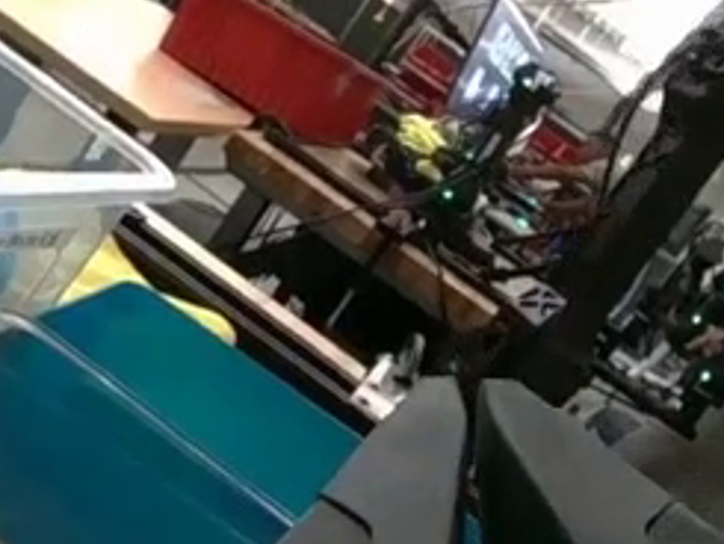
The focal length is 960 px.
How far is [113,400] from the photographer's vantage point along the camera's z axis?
0.389 meters

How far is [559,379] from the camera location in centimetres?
72.6

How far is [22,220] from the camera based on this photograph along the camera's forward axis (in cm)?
36.5

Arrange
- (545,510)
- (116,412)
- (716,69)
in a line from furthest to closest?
(716,69), (116,412), (545,510)

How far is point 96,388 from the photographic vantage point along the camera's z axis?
390 millimetres

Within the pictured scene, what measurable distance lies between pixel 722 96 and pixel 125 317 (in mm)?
441

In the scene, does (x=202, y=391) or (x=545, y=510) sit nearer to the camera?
(x=545, y=510)

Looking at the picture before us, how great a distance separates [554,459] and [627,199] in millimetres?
670

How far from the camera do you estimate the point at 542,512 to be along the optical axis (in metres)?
0.075

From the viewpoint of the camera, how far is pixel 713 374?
2.046 metres

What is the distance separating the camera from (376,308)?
2.096 metres

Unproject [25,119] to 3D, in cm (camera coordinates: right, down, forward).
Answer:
(-16.8, -7.6, 48.2)

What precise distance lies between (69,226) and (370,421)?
412mm

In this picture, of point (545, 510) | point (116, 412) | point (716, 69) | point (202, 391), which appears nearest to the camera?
point (545, 510)

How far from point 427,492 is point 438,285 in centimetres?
180.3

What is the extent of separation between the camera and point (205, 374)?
566 mm

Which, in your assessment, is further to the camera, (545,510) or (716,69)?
(716,69)

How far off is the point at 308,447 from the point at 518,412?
47.8cm

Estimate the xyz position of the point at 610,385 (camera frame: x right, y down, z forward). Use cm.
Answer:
(51.3, 23.4, 195.8)

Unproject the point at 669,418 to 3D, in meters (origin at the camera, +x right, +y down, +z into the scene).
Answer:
(0.630, 0.299, 1.939)

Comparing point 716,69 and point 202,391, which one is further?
point 716,69

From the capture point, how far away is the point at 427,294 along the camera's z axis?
1882 mm

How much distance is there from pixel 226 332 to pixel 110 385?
0.359 m
